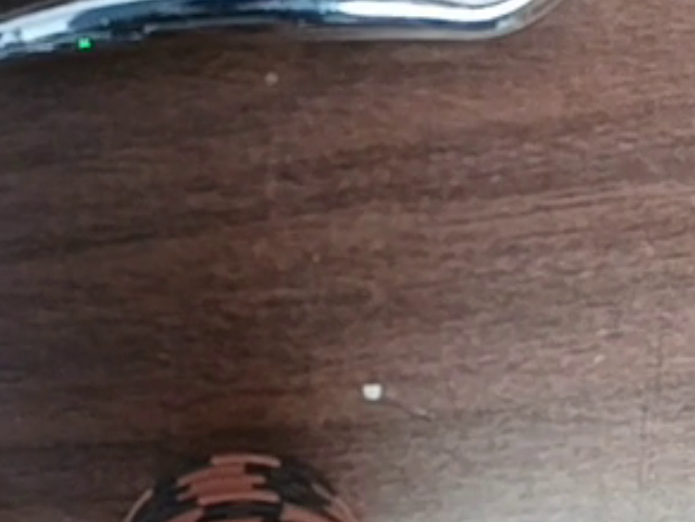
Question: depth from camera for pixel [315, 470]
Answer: ~12.1 cm

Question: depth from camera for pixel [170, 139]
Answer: ~11.5 cm

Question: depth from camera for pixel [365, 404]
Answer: ~12.2 cm

